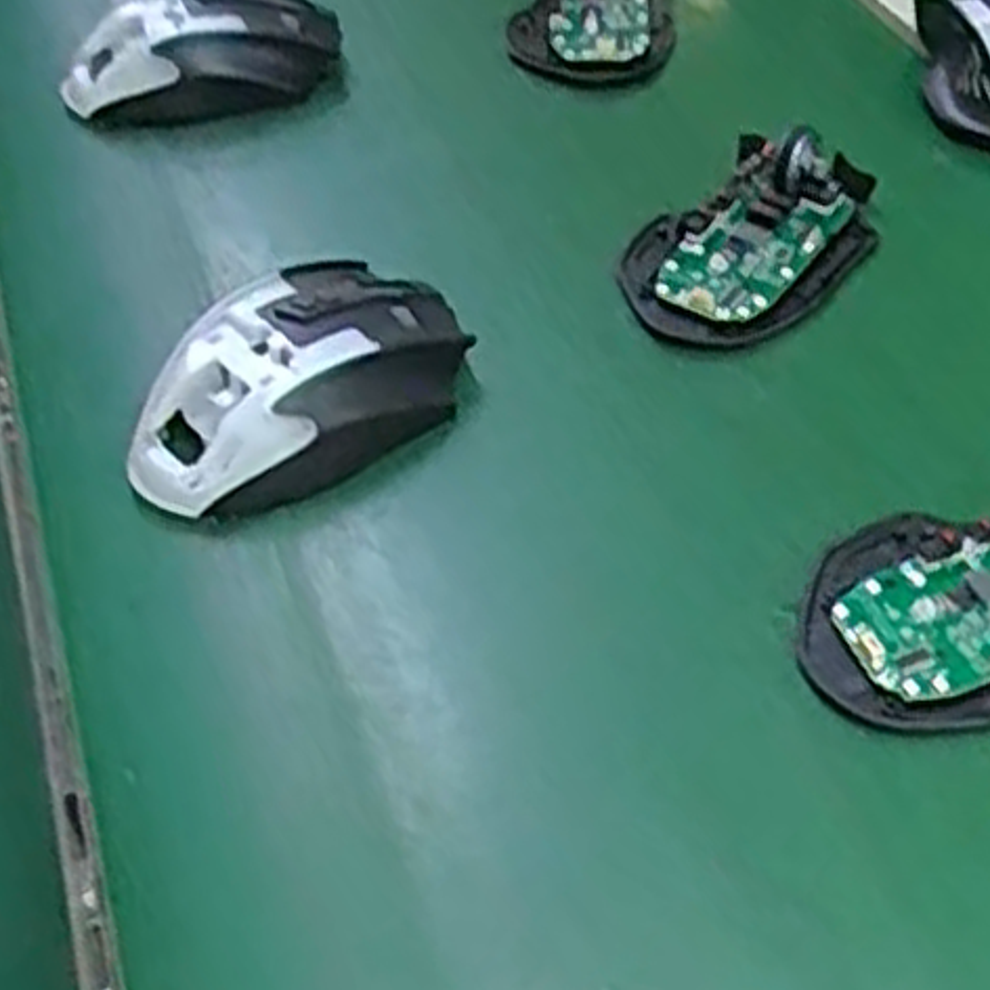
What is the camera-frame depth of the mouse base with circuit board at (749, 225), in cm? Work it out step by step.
Opposite edges: (654, 338), (847, 158)
Real size parallel to the image plane ≈ 9.7 cm
Apparent size = sqrt((847 - 654)^2 + (338 - 158)^2) = 264 px
Focal length ≈ 1450 px
Depth = focal length * real size / apparent size = 1450 * 9.7 / 264 = 53.3 cm
